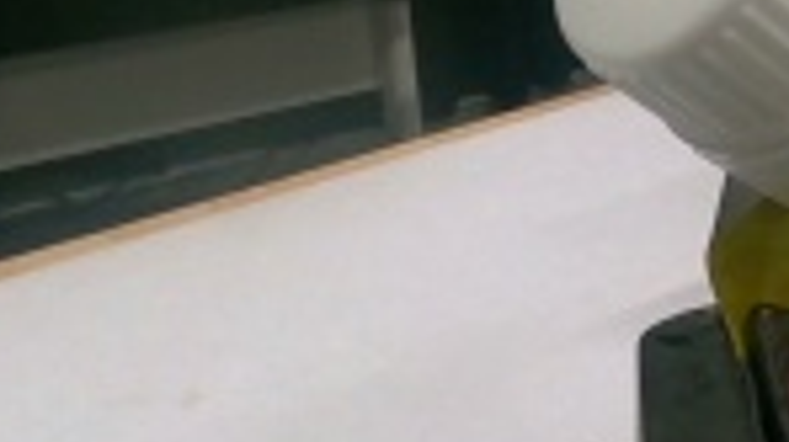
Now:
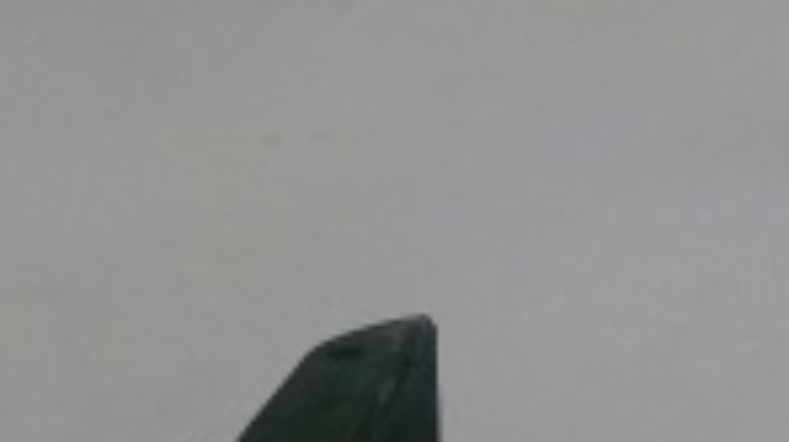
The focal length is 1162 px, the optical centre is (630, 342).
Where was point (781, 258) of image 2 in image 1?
out of view
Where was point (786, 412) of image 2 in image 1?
out of view
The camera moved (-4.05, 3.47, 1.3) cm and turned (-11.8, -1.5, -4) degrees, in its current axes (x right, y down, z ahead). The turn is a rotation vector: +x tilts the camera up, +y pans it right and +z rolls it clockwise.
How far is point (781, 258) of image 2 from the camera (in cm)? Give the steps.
Same point in image 1: out of view, so can't triangulate
Estimated depth ≈ 26.9 cm
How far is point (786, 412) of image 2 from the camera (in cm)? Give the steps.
Same point in image 1: out of view, so can't triangulate
Estimated depth ≈ 23.4 cm
